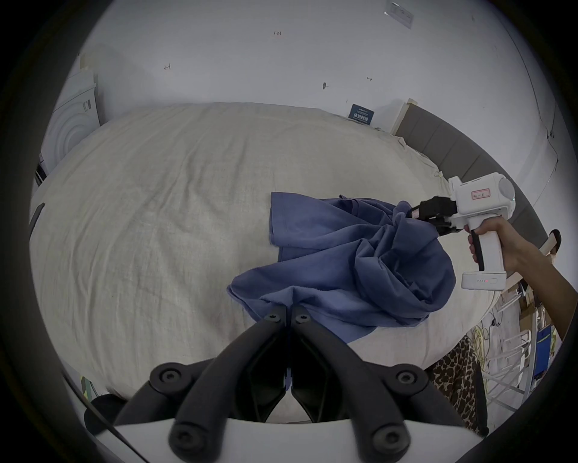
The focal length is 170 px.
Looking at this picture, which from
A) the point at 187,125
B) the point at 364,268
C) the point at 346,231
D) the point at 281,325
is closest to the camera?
the point at 281,325

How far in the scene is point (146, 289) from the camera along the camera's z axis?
15.3cm

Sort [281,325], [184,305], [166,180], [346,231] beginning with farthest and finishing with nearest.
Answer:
[166,180] > [346,231] > [184,305] > [281,325]

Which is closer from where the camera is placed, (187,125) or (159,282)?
(159,282)

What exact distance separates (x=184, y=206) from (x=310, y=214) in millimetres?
202

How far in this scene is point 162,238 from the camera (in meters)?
0.198

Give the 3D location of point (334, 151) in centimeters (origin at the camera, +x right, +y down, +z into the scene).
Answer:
(13.2, -23.6, 45.7)

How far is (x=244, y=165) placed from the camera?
0.328 m

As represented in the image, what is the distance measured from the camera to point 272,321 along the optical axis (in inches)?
3.43

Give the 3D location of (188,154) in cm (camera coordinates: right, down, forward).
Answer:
(-22.7, -17.4, 31.7)

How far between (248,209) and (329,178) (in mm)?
202

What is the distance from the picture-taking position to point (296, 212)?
0.268m

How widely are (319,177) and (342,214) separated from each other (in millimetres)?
122

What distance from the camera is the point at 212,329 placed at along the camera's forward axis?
6.01 inches

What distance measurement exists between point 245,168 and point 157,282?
0.256 m

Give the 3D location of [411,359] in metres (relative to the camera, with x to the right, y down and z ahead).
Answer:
(0.178, 0.186, 0.160)

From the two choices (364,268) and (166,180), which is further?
(166,180)

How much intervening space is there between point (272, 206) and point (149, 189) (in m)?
0.238

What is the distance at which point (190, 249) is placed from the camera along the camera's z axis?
200mm

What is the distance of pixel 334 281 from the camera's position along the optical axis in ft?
0.672

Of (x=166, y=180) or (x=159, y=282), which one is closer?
(x=159, y=282)

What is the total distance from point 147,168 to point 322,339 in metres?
0.431

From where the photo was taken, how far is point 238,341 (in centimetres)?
6.7
